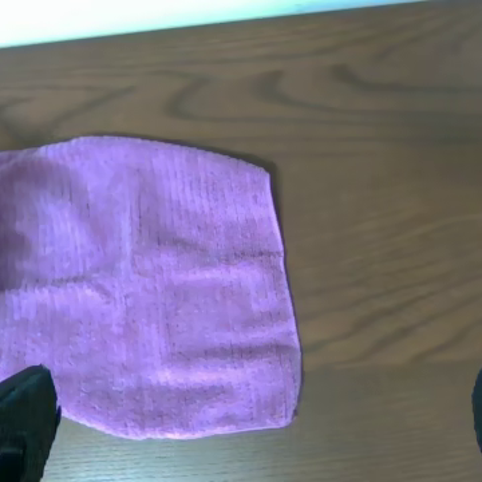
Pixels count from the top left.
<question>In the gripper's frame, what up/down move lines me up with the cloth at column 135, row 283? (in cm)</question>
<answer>12.7 cm down</answer>
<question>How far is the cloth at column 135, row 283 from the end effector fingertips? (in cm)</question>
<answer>approx 31.5 cm</answer>
